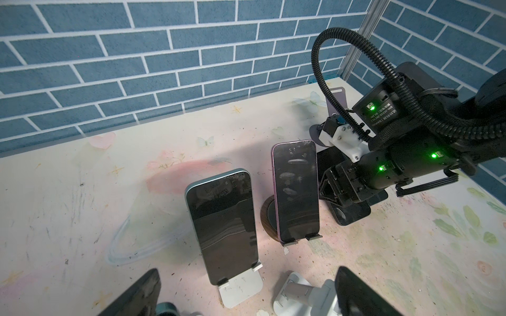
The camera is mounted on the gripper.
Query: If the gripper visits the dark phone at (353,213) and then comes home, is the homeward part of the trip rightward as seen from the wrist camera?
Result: No.
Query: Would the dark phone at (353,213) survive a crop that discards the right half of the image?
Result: No.
